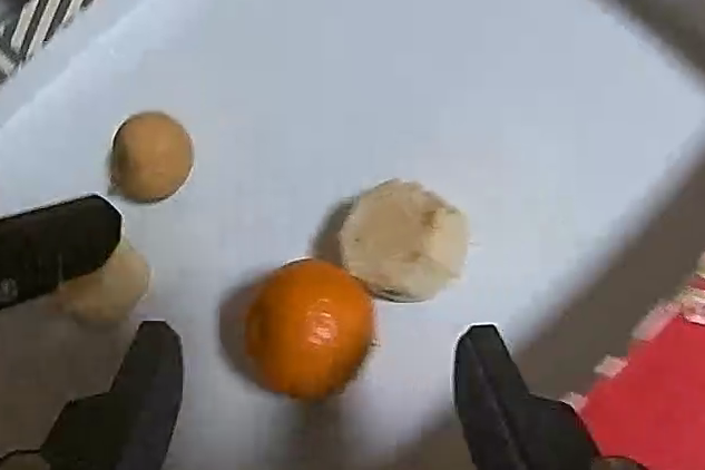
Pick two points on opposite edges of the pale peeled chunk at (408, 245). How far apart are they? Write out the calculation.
Actual size ≈ 3.4 cm
Edge pixels: (347, 209), (459, 276)
Apparent size = √((459 - 347)² + (276 - 209)²) = 131 px
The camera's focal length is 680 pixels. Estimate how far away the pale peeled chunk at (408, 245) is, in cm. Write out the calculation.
Depth = focal length · actual size / apparent size = 680 · 3.4 / 131 = 17.6 cm
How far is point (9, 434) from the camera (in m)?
0.20
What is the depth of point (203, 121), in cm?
23.5
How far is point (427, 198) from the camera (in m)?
0.17
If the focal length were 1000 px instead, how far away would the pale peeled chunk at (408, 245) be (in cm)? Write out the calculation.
Depth = focal length · actual size / apparent size = 1000 · 3.4 / 131 = 26.0 cm
